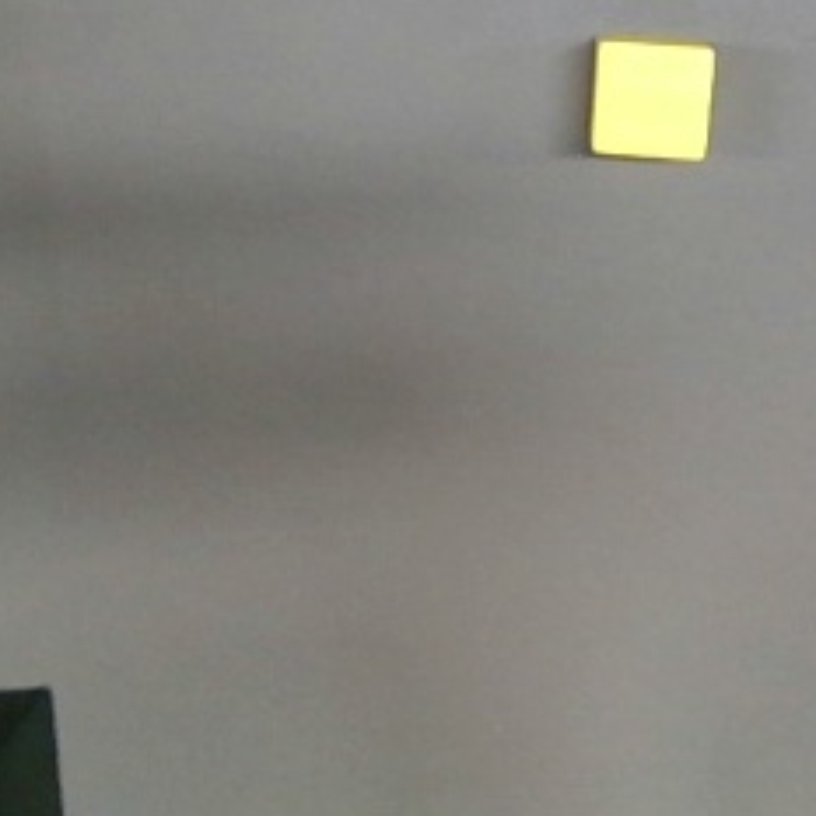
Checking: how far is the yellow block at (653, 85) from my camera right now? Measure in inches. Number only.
23.3

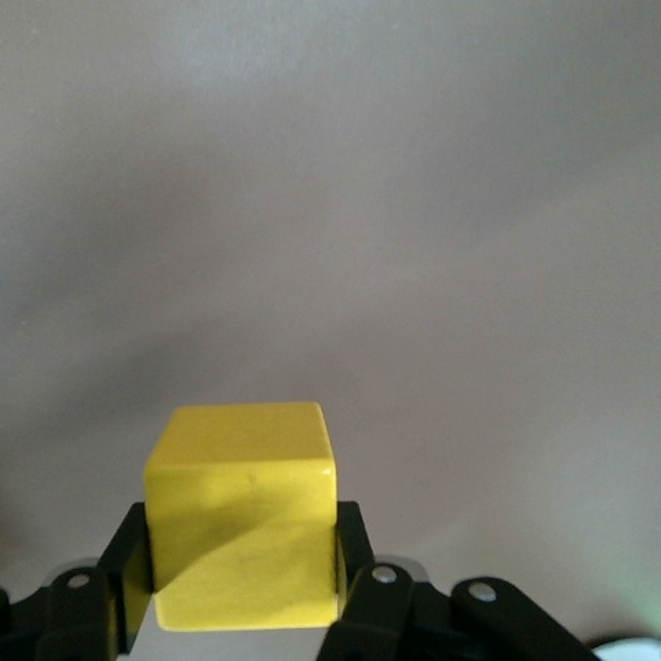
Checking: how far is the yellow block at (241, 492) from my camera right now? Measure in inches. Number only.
5.4

